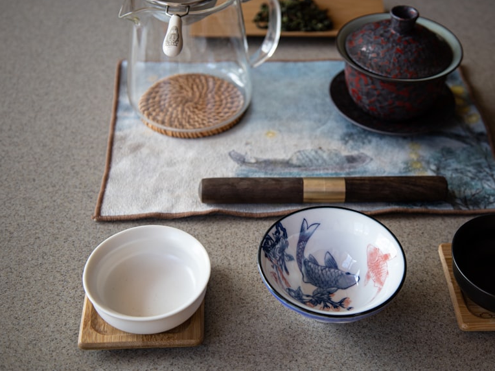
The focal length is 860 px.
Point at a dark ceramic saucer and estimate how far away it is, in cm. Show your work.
Location: (387, 125)
Edges: (334, 103), (451, 118)
Size in pixels = sqrt((451 - 334)**2 + (118 - 103)**2) = 118 px
True size ~ 8.3 cm
Depth = focal length * true size / size in pixels = 860 * 8.3 / 118 = 60.5 cm
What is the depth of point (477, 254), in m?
0.504
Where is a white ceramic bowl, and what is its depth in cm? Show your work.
Location: (332, 263)
Edges: (260, 253), (405, 275)
Size in pixels = sqrt((405 - 260)**2 + (275 - 253)**2) = 147 px
True size ~ 8.3 cm
Depth = focal length * true size / size in pixels = 860 * 8.3 / 147 = 48.6 cm
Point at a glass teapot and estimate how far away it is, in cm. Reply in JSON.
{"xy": [192, 46], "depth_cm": 61.1}
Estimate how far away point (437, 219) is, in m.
0.552
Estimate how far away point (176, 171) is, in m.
0.570
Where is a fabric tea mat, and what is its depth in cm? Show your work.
Location: (293, 151)
Edges: (109, 154), (491, 147)
Size in pixels = sqrt((491 - 109)**2 + (154 - 147)**2) = 382 px
True size ~ 26.2 cm
Depth = focal length * true size / size in pixels = 860 * 26.2 / 382 = 59.0 cm
